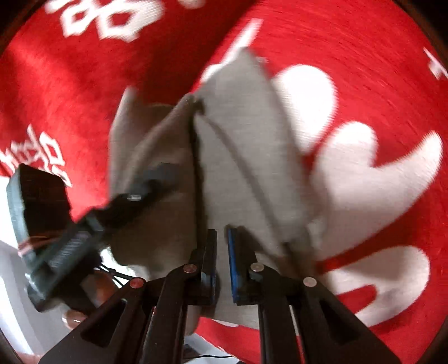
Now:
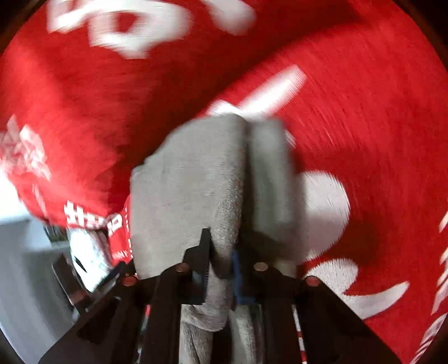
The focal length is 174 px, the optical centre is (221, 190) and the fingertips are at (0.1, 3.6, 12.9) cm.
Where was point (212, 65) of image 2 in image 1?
[194, 35]
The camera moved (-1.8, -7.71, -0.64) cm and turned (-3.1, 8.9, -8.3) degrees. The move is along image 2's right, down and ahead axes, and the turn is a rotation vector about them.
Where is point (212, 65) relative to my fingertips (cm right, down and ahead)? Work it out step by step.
In image 1: (194, 35)
Lens distortion: too large to triangulate
Depth by eye ≈ 13.0 cm
Right of the camera ≈ -0.8 cm
Down from the camera ≈ -11.5 cm
Offset = (right, down, depth) - fingertips = (-0.8, -11.5, 13.0) - (0.1, 3.6, 12.9) = (-0.9, -15.1, 0.1) cm
Would the fingertips close on that exact spot? no
